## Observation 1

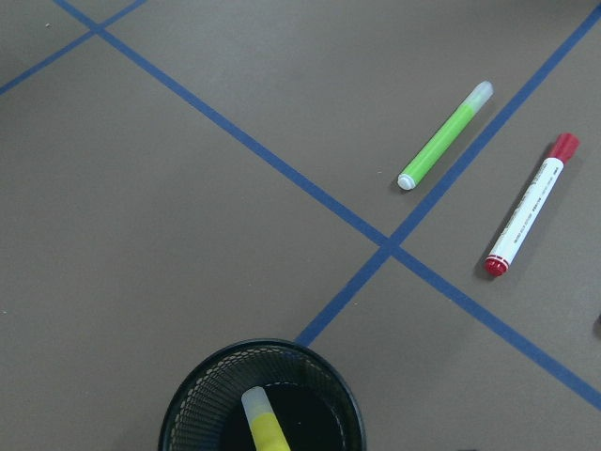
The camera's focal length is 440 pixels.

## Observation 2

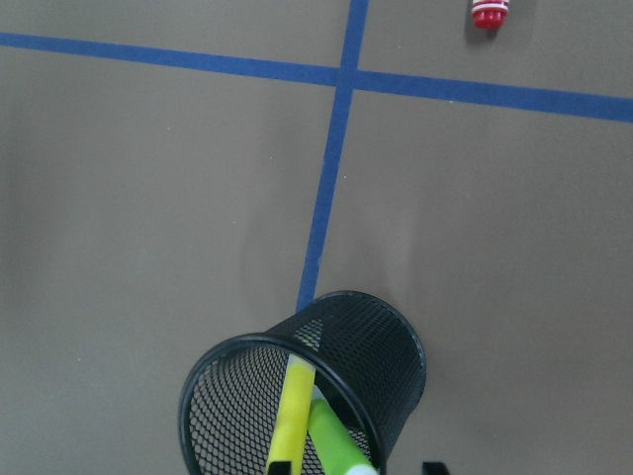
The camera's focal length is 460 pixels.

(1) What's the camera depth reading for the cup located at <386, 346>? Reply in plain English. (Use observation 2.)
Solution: The estimated depth of the cup located at <386, 346> from the camera is 213 mm.
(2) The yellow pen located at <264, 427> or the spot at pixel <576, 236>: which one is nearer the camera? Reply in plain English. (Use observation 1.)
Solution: Measured from the camera, the closer of the yellow pen located at <264, 427> and the spot at pixel <576, 236> is the yellow pen located at <264, 427>.
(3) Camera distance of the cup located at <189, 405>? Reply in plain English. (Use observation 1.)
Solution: Relative to the camera, the cup located at <189, 405> sits at a depth of 209 mm.
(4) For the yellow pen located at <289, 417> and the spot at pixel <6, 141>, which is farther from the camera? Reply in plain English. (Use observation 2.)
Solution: Seen from the camera, of the yellow pen located at <289, 417> and the spot at pixel <6, 141> the further one is the spot at pixel <6, 141>.
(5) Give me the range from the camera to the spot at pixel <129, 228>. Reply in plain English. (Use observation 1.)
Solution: The z-distance from the camera to the spot at pixel <129, 228> is 356 mm.
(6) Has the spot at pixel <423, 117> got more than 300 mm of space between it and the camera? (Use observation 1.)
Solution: Yep.
